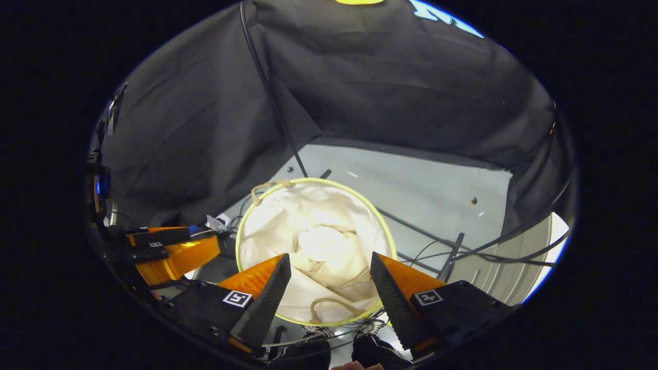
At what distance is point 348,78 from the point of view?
26.89 inches

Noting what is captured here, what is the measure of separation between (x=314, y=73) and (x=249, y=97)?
406mm

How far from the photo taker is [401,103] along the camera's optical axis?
2.339 ft

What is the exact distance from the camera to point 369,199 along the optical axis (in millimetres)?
807

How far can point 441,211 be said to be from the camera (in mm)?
674

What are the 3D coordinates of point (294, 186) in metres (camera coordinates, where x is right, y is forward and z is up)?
(-0.081, 0.370, 0.006)

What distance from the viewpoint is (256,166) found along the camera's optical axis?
0.950 m

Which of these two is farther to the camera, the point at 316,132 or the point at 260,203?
the point at 316,132

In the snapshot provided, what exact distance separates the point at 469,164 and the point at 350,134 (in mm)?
846

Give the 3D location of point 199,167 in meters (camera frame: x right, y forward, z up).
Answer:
(-0.732, 0.699, 0.138)

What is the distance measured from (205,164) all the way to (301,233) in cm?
72.9

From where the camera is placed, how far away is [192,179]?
692 mm

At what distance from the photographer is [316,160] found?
1057mm

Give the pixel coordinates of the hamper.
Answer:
[246,216]

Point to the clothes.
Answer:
(321,243)

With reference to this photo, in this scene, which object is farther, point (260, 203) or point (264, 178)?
point (264, 178)

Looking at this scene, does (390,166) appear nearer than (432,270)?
No

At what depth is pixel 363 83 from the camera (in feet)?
2.255

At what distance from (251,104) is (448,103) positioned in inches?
42.89
